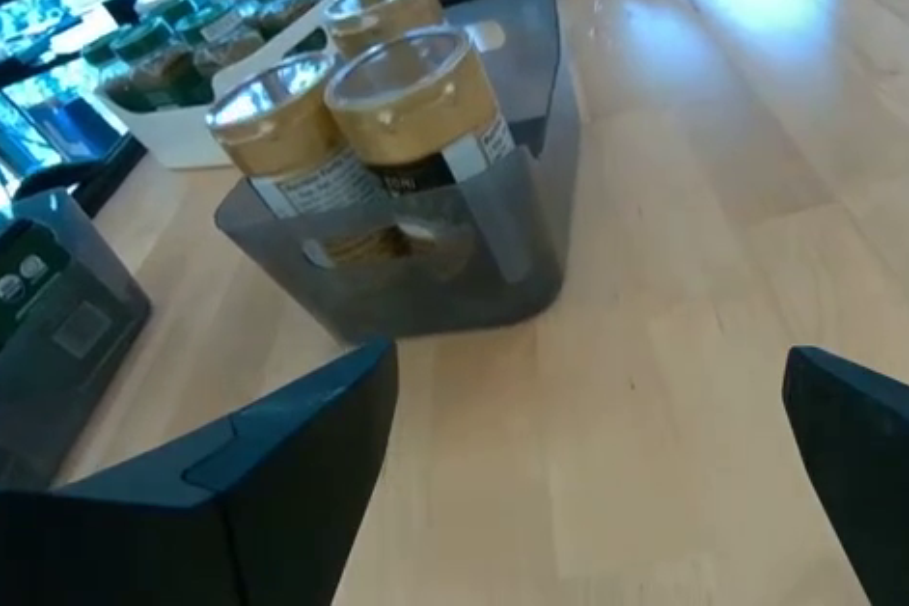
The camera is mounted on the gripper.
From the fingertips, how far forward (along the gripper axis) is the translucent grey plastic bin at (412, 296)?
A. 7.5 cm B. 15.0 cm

B

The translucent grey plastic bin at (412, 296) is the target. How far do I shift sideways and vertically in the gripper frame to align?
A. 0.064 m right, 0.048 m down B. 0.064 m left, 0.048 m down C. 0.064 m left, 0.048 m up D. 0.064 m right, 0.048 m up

B

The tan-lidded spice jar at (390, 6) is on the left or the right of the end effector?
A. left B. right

A

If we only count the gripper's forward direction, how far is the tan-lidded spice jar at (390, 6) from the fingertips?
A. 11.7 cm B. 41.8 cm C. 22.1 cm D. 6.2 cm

C

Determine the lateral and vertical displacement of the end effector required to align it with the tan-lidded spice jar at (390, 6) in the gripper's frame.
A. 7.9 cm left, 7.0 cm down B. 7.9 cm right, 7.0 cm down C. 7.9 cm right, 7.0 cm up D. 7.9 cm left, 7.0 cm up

D

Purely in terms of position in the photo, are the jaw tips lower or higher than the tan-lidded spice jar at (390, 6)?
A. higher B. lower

B

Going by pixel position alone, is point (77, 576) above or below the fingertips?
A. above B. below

B

